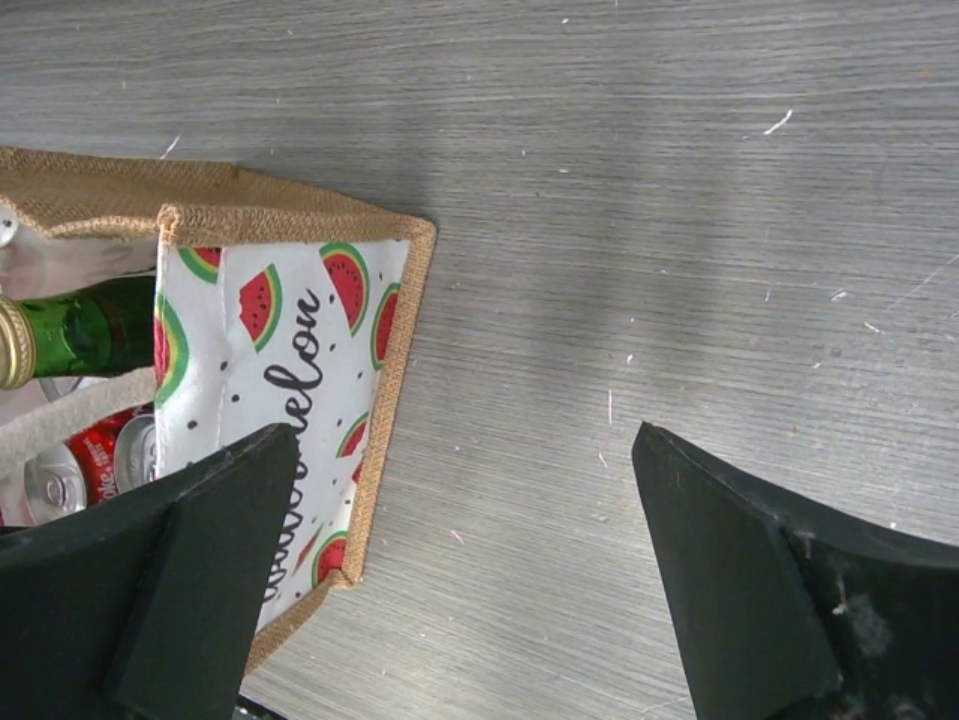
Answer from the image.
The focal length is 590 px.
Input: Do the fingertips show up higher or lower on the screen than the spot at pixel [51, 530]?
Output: The fingertips are higher in the picture.
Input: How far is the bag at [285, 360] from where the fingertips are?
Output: Around 11.3 cm to the bag at [285, 360].
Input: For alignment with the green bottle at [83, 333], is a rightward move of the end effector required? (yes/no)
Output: No.
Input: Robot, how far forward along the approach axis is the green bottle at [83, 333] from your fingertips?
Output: The green bottle at [83, 333]: 5.0 cm.
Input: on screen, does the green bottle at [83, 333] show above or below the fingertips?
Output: In the picture, the green bottle at [83, 333] is above the fingertips.
